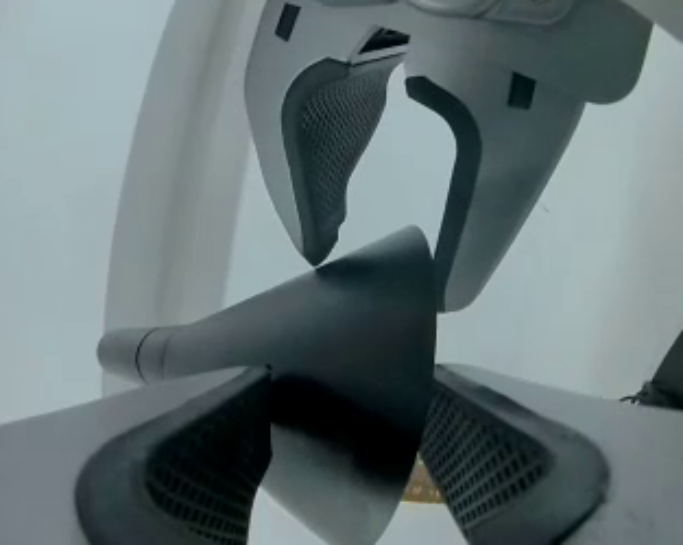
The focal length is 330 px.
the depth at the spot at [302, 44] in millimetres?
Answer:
91
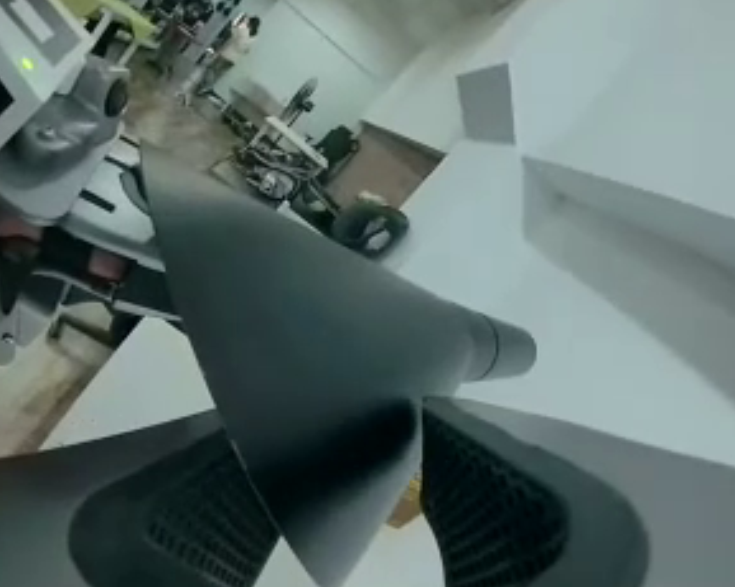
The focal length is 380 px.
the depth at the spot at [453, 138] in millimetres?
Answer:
1539
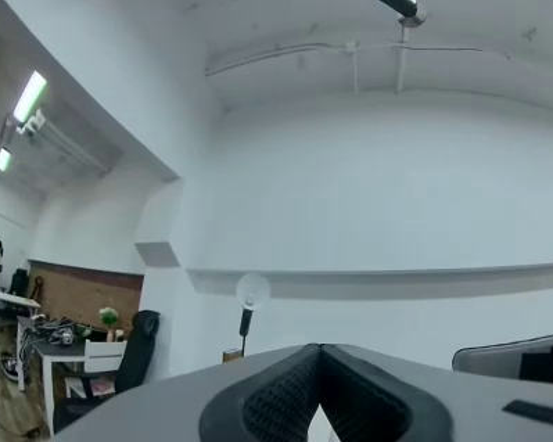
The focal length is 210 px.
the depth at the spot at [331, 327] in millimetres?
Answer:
1089
